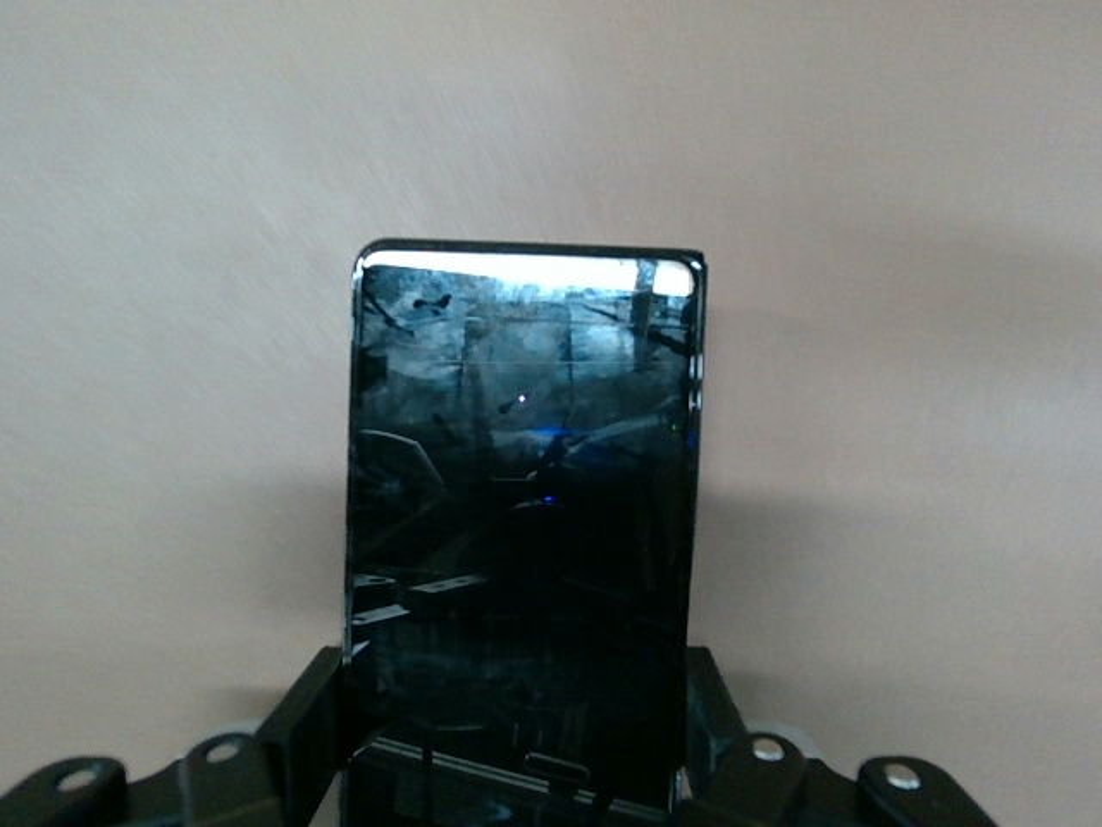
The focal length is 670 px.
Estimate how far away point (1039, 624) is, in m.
0.18
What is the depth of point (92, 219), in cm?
14.8
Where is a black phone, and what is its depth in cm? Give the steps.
Position in the image: (526, 414)
Edge pixels: (348, 532), (690, 541)
Size in pixels = √((690 - 348)² + (541 - 532)²) = 342 px
Physical size ≈ 6.6 cm
Depth = focal length × physical size / size in pixels = 670 × 6.6 / 342 = 12.9 cm
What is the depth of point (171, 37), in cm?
14.8
